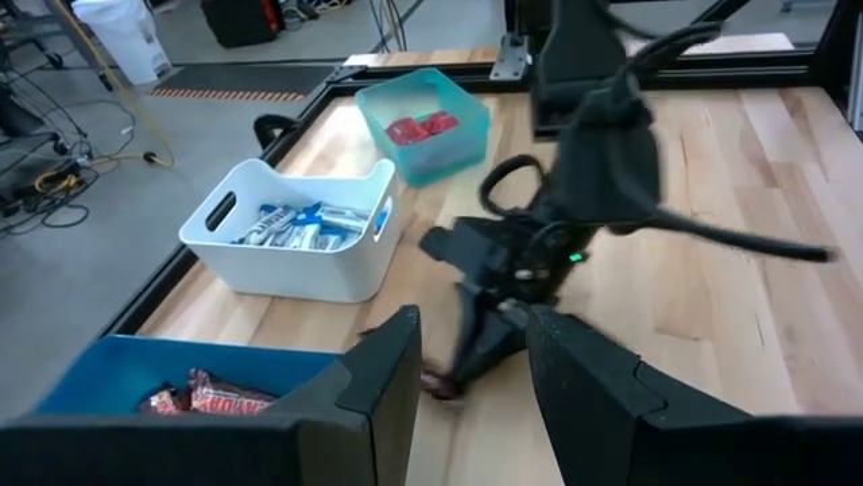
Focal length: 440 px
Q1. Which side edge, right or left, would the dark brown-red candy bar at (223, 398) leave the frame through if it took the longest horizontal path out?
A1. right

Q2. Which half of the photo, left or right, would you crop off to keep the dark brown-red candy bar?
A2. right

